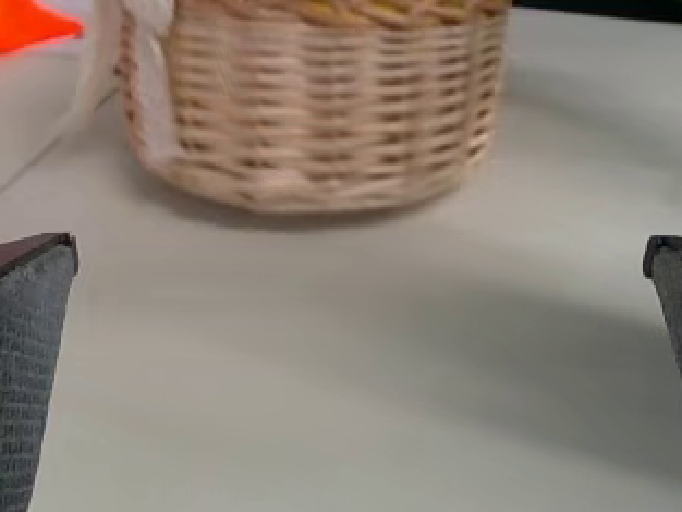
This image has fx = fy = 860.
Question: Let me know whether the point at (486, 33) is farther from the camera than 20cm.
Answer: yes

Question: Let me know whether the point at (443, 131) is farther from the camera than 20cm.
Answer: yes

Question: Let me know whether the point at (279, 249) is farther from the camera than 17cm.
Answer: yes

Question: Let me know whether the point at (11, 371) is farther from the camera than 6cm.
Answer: yes

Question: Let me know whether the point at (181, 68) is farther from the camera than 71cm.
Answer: no

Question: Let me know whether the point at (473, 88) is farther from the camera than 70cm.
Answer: no

